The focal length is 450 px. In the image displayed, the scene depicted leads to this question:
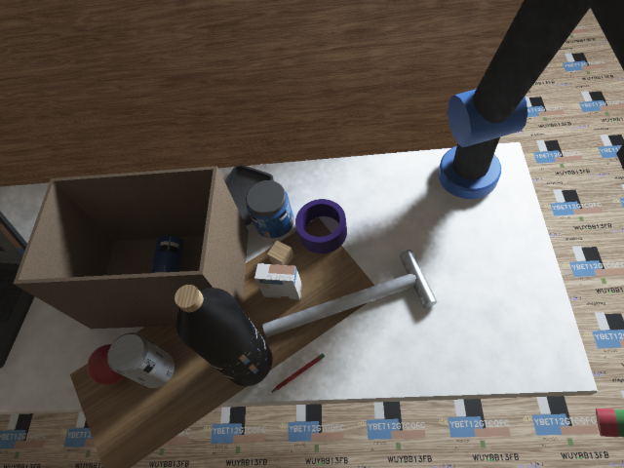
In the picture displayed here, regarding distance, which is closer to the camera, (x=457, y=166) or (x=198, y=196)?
(x=198, y=196)

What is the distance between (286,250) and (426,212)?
29.7 cm

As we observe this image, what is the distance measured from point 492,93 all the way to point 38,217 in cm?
75.7

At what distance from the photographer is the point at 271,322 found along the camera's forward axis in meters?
0.82

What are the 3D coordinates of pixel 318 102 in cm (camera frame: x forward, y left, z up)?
(116.6, -1.6, 33.7)

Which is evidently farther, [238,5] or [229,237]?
[238,5]

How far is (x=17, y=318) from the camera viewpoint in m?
0.90

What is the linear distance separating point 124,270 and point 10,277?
0.25 meters

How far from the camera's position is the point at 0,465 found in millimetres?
1686

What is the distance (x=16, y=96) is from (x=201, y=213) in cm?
65.9

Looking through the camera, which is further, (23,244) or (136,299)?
(23,244)

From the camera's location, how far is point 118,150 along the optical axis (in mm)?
1317

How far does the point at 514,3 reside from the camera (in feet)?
3.07

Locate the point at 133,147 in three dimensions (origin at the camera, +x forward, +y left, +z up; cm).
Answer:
(130.7, 51.5, 24.9)

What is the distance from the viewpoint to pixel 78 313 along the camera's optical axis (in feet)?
2.65

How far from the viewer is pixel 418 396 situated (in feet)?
2.47

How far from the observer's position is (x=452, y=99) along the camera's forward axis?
797 millimetres
